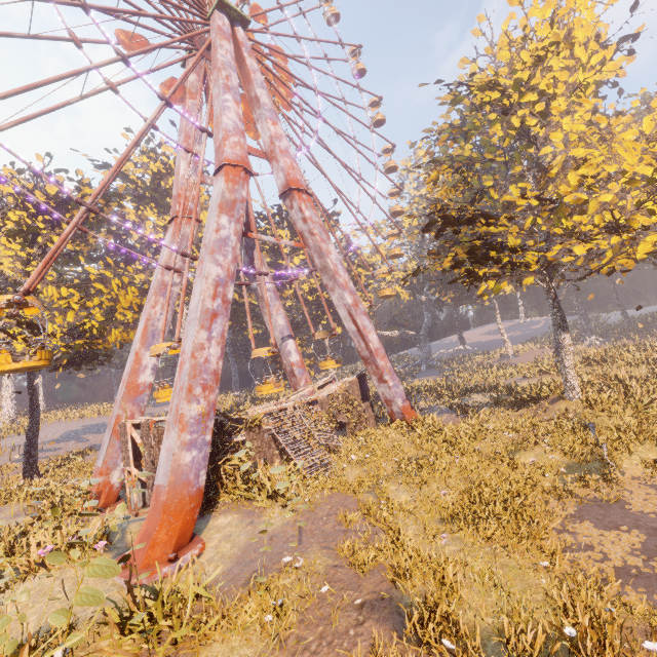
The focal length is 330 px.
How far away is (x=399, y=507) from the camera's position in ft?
37.9

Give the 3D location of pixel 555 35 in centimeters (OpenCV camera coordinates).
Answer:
(944, -1216, 1363)

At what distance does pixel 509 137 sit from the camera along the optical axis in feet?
53.1

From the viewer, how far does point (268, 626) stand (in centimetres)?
617

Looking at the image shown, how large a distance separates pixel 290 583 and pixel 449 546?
13.4ft

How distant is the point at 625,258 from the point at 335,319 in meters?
33.6

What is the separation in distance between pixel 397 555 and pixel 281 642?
3385 mm

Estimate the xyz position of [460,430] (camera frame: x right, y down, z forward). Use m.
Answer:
(6.46, 5.00, 16.08)

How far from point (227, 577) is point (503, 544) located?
7.04 meters

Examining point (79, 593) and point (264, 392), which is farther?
point (264, 392)

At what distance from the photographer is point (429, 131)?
3278 cm

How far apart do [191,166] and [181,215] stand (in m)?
4.50

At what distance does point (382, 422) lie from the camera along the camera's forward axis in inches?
880

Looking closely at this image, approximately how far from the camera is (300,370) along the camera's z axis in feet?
83.5

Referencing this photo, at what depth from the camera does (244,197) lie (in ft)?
53.2

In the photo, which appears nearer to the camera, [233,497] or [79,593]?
[79,593]

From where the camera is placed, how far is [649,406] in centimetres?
1393

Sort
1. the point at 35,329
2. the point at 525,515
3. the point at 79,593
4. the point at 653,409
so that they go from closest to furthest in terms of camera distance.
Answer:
the point at 79,593 < the point at 525,515 < the point at 653,409 < the point at 35,329

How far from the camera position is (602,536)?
8.20 m

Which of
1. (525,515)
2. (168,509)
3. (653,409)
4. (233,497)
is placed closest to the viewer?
(525,515)

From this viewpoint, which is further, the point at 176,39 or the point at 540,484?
the point at 176,39

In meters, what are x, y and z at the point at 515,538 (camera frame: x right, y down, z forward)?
(4.67, 5.23, 8.19)

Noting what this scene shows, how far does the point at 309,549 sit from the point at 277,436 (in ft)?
22.4
